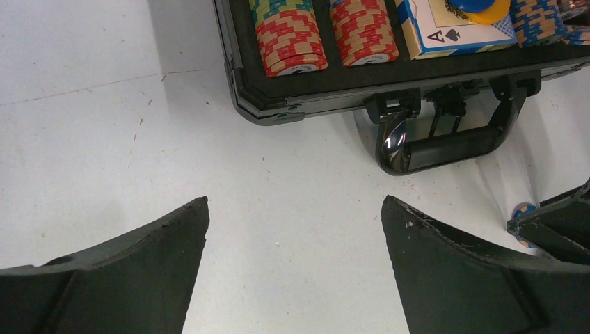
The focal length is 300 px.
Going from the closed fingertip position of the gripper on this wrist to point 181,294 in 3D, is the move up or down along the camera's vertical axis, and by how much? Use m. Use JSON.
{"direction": "down", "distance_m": 0.030}

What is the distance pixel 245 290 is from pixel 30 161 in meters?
0.160

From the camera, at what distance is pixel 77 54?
20.0 cm

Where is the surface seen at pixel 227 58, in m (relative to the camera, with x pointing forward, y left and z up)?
(0.200, 0.047, 0.073)

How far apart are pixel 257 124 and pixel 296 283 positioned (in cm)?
11.8

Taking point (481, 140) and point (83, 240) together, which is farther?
point (481, 140)

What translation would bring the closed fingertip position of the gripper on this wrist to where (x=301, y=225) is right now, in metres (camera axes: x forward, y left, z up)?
(0.076, -0.005, -0.024)

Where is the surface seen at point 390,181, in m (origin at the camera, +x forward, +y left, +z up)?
(0.250, -0.078, -0.012)

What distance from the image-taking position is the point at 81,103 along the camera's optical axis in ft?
0.647

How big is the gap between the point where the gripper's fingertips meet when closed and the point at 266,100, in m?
0.068

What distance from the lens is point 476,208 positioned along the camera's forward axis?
0.882 feet

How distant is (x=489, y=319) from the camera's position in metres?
0.067

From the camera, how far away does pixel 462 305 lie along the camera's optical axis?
0.077 metres

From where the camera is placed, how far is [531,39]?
22.9cm

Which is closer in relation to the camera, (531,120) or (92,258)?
(92,258)

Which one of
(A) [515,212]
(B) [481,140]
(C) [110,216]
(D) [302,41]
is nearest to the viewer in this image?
(D) [302,41]

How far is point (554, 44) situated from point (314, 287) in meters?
0.276

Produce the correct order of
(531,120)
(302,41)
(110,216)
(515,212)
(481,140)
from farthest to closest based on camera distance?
1. (531,120)
2. (515,212)
3. (481,140)
4. (110,216)
5. (302,41)

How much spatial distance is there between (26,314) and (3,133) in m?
0.192

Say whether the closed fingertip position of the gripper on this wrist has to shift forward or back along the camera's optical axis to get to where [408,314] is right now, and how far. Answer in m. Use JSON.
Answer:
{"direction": "back", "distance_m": 0.034}

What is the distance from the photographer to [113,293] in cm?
7.3

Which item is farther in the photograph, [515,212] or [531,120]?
[531,120]

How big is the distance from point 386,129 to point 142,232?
17.2cm

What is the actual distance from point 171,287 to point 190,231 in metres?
0.025

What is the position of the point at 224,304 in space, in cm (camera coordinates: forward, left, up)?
(20.3, 5.0, -9.4)

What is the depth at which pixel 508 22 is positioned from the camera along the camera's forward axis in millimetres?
223

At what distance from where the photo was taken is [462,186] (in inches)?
10.56
